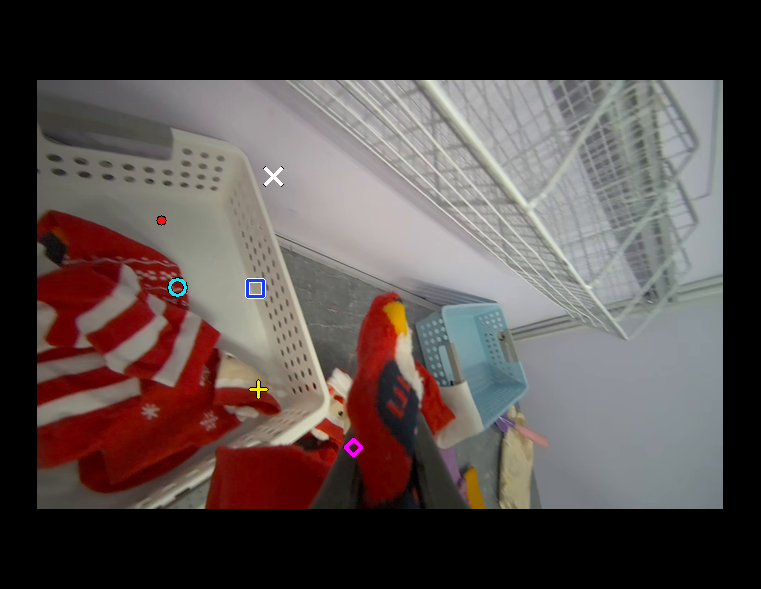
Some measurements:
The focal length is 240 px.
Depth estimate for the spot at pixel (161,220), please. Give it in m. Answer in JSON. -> {"estimate_m": 0.266}
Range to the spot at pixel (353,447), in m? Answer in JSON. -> {"estimate_m": 0.063}
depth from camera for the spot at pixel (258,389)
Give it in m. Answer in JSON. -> {"estimate_m": 0.253}
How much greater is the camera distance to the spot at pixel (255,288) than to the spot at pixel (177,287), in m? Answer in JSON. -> {"estimate_m": 0.056}
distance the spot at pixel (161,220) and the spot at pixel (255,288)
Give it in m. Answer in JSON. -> {"estimate_m": 0.116}
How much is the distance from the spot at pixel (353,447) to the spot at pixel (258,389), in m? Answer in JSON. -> {"estimate_m": 0.235}
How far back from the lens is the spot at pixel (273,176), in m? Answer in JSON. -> {"estimate_m": 0.300}
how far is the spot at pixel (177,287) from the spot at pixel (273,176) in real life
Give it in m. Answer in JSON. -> {"estimate_m": 0.160}
